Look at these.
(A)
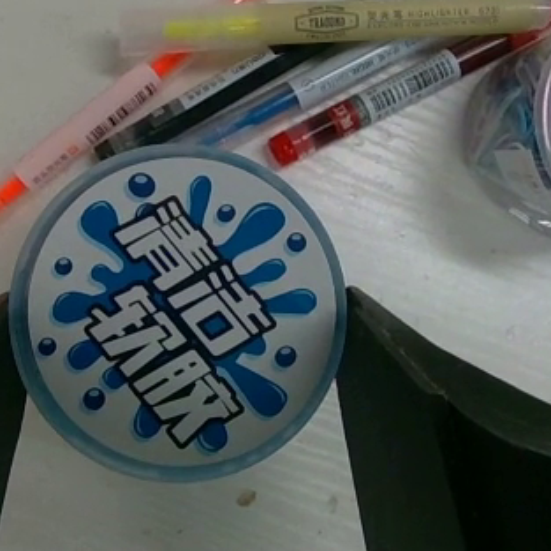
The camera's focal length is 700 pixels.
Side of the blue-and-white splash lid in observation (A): left.
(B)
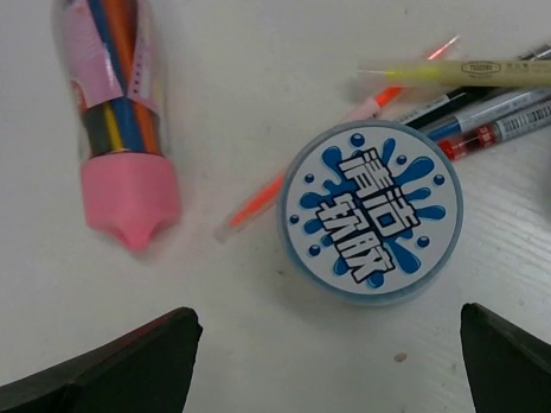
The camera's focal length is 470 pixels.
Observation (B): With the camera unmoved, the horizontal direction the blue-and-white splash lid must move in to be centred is left.
